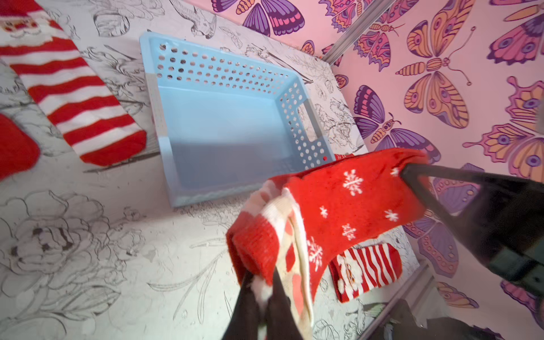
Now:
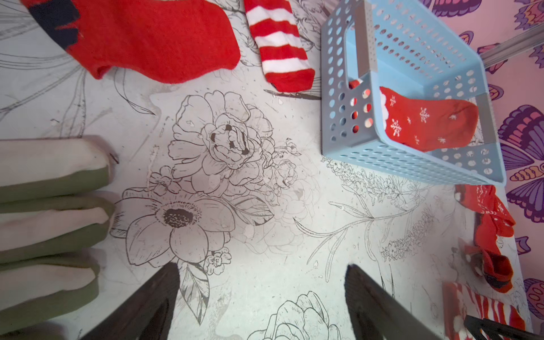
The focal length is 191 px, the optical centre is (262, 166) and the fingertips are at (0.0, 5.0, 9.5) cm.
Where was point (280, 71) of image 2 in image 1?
[98, 147]
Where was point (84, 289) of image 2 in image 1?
out of view
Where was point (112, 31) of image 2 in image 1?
out of view
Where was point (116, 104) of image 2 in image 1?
out of view
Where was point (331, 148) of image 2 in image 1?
[174, 199]
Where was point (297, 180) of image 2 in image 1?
[145, 244]
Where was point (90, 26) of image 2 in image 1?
out of view
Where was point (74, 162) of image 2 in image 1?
out of view
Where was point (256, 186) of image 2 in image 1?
[90, 275]
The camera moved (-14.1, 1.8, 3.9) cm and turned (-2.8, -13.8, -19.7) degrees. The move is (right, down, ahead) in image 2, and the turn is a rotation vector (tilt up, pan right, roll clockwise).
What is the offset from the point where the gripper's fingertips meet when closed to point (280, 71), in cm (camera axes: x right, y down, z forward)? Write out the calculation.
In image 1: (98, 147)
Lens distortion: small
Without the rotation = (98, 147) rotated by (2.8, 13.8, 19.7) degrees = (178, 101)
Parallax in x = 178 - 280 = -102 px
Pixels from centre = 178 - 262 = -84 px
Depth = (focal length * move right - pixels from centre * move ahead) / parallax = (191 * (-14.1) - (-84) * 3.9) / (-102) = (-2693.1 - (-327.6)) / (-102) = -2365.5 / (-102) = 23.2 cm
Right of the camera ≈ 2.2 cm
Down from the camera ≈ -10.8 cm
From the fingertips = (right, down, depth) - fingertips = (2.2, -10.8, 23.2) - (0.0, 5.0, 9.5) = (2.2, -15.8, 13.7) cm
Between the fingers? no
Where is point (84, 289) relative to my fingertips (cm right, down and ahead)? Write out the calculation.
In image 1: out of view, so can't triangulate
Depth by eye ≈ 12.3 cm
Right of the camera ≈ -11.5 cm
Down from the camera ≈ 7.4 cm
From the fingertips = (right, down, depth) - fingertips = (-11.5, 7.4, 12.3) - (0.0, 5.0, 9.5) = (-11.5, 2.4, 2.8) cm
Between the fingers? no
